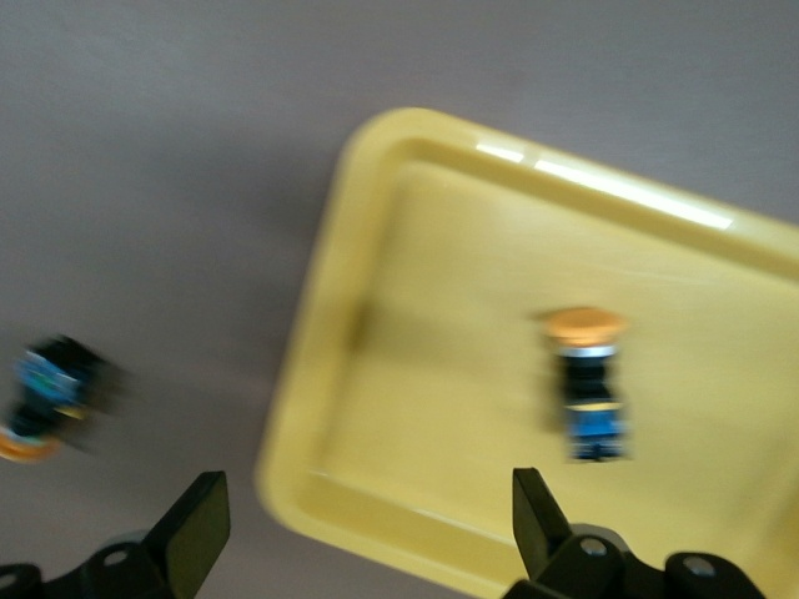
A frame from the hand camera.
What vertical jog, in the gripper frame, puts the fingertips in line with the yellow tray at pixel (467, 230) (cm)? A correction of 8.7 cm up.
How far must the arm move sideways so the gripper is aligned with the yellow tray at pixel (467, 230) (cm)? It's 4.9 cm to the right.
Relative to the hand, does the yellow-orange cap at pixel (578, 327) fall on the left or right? Looks like right.
